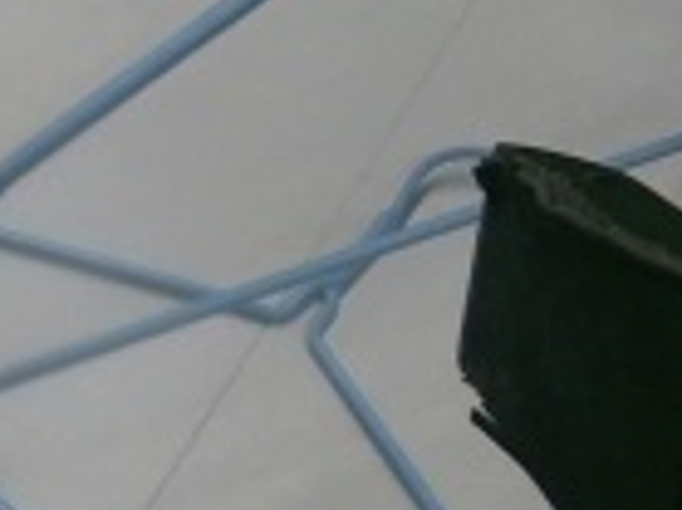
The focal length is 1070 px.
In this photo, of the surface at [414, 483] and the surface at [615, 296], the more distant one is the surface at [414, 483].
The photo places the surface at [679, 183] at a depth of 39.4 centimetres.
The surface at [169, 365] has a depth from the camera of 30.3 centimetres.
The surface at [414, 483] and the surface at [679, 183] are 15.9 centimetres apart.
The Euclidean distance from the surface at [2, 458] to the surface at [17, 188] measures 9.7 centimetres.
